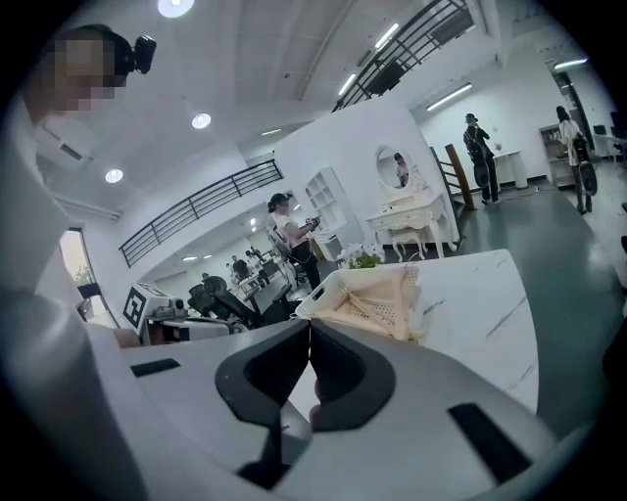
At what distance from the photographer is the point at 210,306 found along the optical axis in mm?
2129

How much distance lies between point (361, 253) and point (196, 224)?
4757 mm

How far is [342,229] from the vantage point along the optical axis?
2.817m

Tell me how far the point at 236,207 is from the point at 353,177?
343.9 centimetres

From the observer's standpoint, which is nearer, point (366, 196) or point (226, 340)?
point (226, 340)

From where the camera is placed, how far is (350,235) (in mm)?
2856

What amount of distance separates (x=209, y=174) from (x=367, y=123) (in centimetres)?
441.8

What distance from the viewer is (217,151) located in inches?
144.34

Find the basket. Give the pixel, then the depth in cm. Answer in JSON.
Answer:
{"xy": [333, 291], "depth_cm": 59.3}

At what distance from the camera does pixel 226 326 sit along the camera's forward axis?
187mm

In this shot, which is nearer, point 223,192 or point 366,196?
point 366,196

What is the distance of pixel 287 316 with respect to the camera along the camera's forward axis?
4.174 feet

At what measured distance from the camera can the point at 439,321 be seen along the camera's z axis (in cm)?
30.6

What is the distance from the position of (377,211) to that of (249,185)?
152.83 inches

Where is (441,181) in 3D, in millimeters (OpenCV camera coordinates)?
(1494, -777, 1308)

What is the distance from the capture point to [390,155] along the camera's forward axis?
1.654m

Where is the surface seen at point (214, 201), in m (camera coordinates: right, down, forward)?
(-2.949, -1.408, 3.823)

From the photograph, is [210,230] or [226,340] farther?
[210,230]
